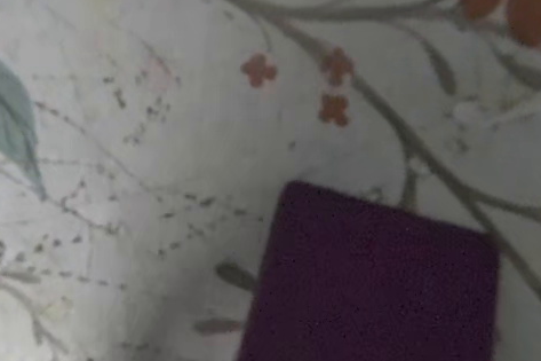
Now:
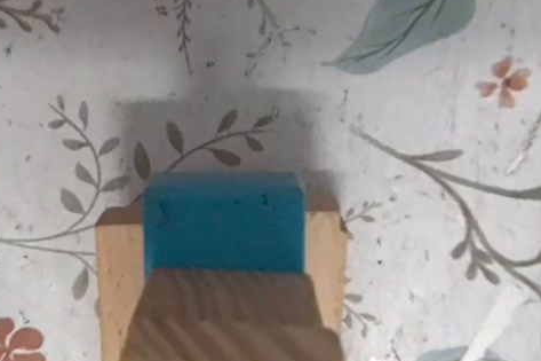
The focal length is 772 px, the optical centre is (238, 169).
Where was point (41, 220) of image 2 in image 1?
out of view
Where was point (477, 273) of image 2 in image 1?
out of view
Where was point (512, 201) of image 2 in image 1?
out of view
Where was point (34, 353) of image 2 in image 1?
out of view
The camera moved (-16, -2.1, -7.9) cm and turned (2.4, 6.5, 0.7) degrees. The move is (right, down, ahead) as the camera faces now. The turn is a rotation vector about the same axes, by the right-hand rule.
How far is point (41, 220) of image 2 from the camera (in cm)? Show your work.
Same point in image 1: out of view, so can't triangulate
Depth ≈ 18.6 cm
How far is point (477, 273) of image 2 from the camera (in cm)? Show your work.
Same point in image 1: out of view, so can't triangulate
Depth ≈ 18.4 cm
